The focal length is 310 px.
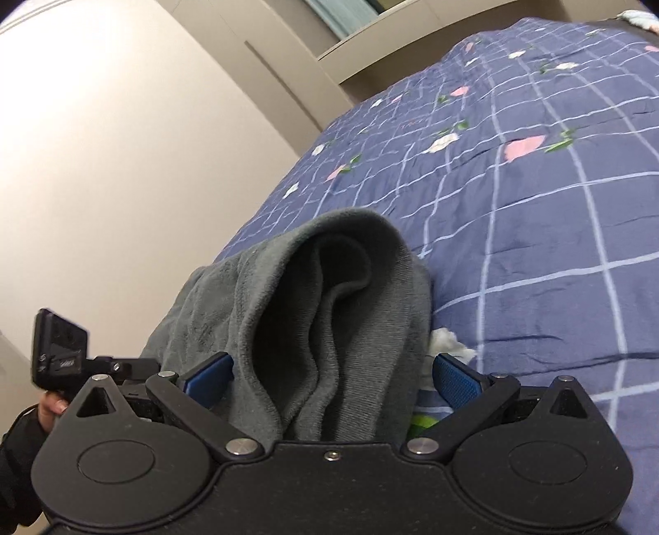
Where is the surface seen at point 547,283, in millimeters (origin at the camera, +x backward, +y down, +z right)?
(-126, 0, 107)

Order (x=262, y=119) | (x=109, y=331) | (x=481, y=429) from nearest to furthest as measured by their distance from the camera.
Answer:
1. (x=481, y=429)
2. (x=109, y=331)
3. (x=262, y=119)

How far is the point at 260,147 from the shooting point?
5.683 feet

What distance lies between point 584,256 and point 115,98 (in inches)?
71.43

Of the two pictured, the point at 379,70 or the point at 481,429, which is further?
the point at 379,70

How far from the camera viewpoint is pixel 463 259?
0.183 metres

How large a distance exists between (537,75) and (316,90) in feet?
5.066

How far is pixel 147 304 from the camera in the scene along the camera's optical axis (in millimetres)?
1160

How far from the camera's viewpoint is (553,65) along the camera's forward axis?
0.296 m

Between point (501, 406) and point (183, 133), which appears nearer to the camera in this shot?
point (501, 406)

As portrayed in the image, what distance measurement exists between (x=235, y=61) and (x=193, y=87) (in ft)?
1.093

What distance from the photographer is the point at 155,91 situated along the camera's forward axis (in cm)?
122.8

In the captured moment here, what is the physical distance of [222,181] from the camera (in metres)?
1.517

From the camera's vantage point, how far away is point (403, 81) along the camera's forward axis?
36.78 inches

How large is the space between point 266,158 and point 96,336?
54.33 inches

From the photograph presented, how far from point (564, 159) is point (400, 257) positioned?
0.547 feet

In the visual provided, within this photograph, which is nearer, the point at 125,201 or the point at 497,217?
the point at 497,217

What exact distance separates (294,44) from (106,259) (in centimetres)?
148.0

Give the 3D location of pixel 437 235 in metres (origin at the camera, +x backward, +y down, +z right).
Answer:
(-0.232, -0.038, 0.082)

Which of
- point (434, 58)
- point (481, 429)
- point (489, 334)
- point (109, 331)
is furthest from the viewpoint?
point (434, 58)

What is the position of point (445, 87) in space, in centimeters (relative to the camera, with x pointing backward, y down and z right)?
(-56.3, -44.6, 25.6)

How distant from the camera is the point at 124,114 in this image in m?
1.105

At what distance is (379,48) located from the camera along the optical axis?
125.1cm
